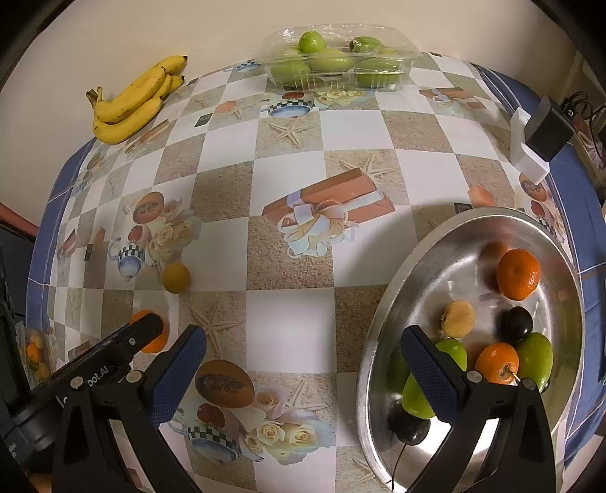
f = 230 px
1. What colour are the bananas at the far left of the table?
Yellow
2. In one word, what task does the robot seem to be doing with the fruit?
Sorting
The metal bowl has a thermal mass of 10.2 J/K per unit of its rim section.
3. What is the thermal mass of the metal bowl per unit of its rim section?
It is 10.2 J/K per unit of its rim section.
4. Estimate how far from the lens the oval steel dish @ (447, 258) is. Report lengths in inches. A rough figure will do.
6
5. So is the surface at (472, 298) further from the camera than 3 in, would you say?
Yes
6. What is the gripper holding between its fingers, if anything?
Nothing, it is empty
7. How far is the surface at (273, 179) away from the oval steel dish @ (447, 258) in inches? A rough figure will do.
6
